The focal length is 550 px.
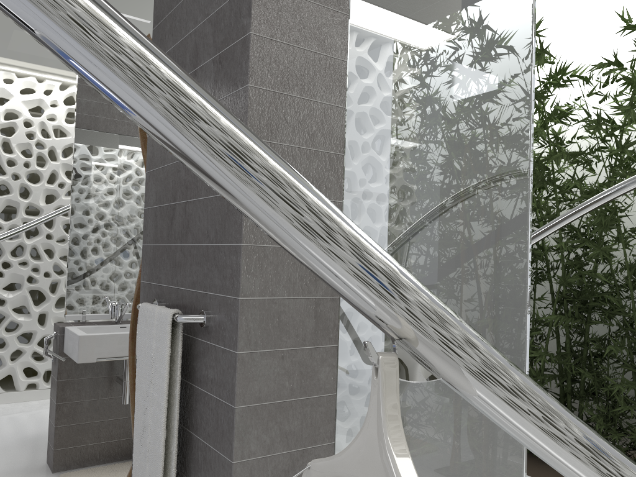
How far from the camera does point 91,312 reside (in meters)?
3.45

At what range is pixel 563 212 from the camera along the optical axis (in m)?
5.09

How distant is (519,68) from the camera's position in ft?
6.62

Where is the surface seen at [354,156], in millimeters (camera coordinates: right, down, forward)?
(104, -235, 1573)

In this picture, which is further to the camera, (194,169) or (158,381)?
(158,381)

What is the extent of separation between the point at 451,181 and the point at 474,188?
0.38 feet

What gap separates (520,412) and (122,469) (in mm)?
3262

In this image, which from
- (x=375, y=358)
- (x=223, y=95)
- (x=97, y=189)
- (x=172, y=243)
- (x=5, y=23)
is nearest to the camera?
(x=375, y=358)

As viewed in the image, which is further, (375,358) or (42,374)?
(42,374)

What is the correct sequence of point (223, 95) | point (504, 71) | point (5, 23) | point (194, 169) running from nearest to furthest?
point (194, 169)
point (223, 95)
point (504, 71)
point (5, 23)

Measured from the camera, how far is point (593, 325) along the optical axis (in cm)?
480

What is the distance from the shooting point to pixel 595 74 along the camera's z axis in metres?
4.90

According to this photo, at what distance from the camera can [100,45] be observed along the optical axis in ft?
1.34

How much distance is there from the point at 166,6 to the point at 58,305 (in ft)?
14.7

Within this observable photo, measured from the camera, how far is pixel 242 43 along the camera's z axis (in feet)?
4.65

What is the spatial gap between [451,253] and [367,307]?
1.37 m

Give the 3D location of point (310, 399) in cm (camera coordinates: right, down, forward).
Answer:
(-2, 43, 148)

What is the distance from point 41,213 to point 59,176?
403mm

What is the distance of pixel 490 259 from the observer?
1.91m

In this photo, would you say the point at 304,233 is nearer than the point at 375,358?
Yes

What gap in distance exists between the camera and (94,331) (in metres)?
3.29

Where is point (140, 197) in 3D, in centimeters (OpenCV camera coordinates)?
(-117, -27, 363)

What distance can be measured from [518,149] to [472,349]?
1.67m
